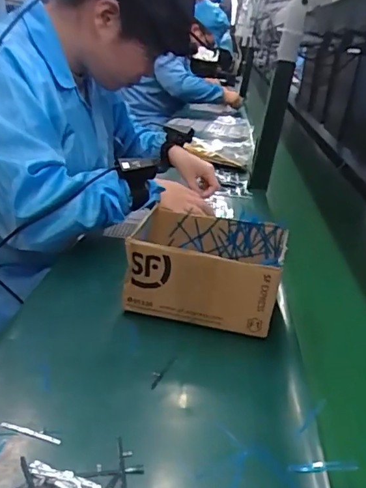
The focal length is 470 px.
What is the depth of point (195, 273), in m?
0.61
